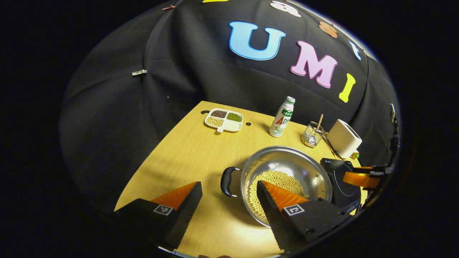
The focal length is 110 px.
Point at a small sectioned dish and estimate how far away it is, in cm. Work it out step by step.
Pixel: (230, 125)
Opposite edges: (206, 117), (242, 124)
Size in pixels = √((242 − 206)² + (124 − 117)²) = 37 px
Physical size ≈ 16.1 cm
Distance from the camera = focal length × physical size / size in pixels = 110 × 16.1 / 37 = 47.9 cm
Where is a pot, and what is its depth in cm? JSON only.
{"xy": [282, 158], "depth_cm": 31.2}
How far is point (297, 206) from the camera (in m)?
0.065
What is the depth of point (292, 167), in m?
0.307
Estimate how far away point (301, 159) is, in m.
0.297
